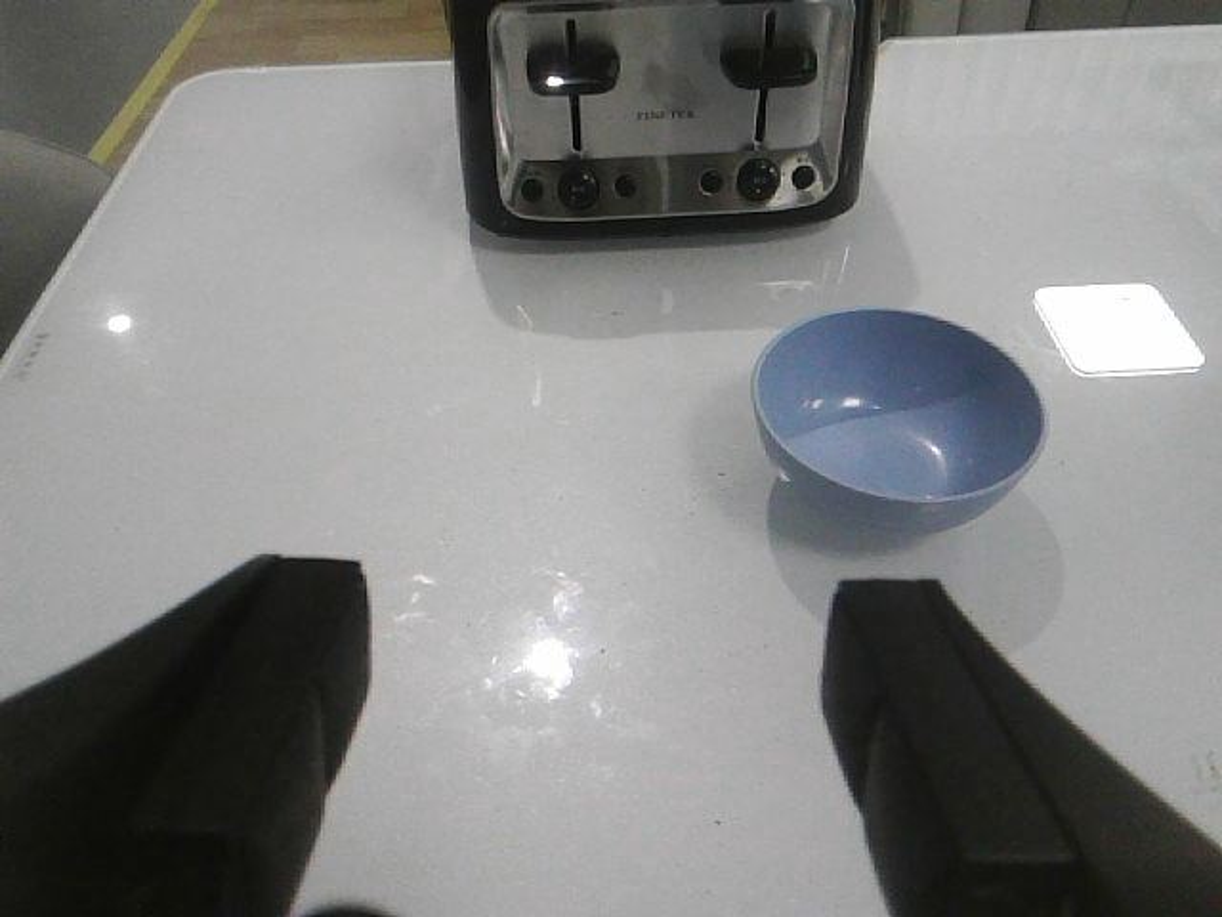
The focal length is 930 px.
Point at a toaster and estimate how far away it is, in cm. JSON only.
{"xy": [617, 115], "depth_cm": 58.0}
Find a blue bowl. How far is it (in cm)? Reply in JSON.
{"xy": [898, 419], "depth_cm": 50.1}
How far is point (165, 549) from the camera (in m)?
0.468
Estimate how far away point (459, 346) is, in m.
0.573
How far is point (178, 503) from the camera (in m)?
0.489
